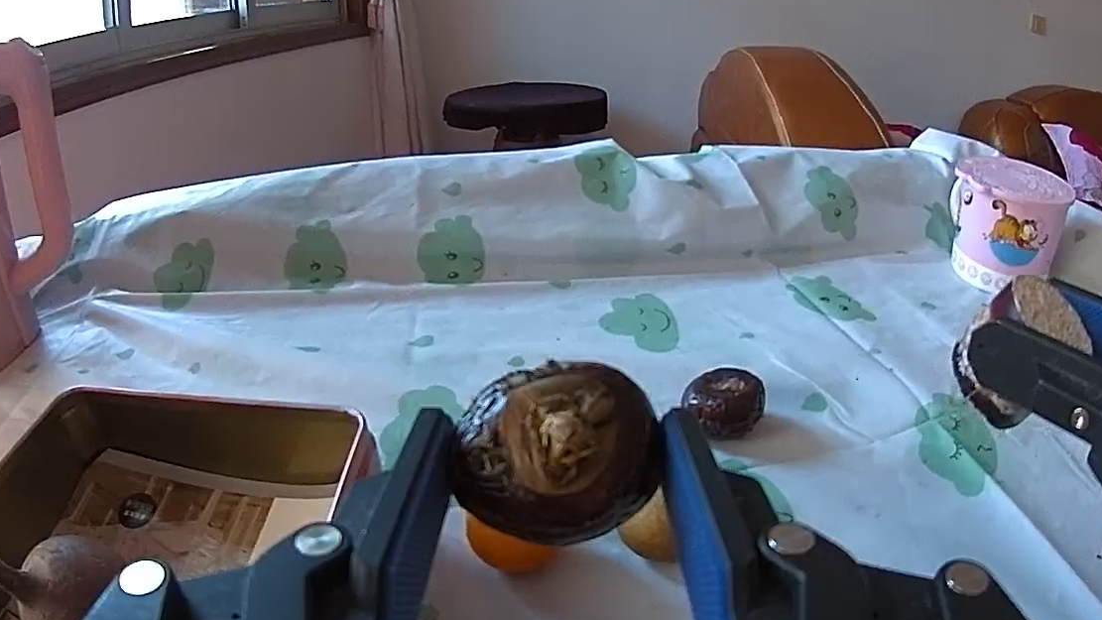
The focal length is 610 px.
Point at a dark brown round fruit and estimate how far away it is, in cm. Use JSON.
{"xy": [558, 449], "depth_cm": 10.1}
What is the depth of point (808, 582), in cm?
6.7
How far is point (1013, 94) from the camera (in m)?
2.083
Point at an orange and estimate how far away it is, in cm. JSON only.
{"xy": [520, 561], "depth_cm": 17.7}
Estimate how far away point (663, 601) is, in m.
0.175
